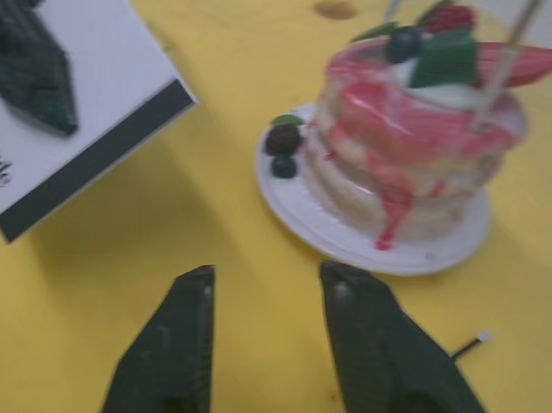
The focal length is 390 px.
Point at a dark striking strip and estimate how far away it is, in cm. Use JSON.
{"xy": [97, 163], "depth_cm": 13.0}
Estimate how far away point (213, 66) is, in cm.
26.5
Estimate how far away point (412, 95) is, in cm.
14.1
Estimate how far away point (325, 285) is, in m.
0.091
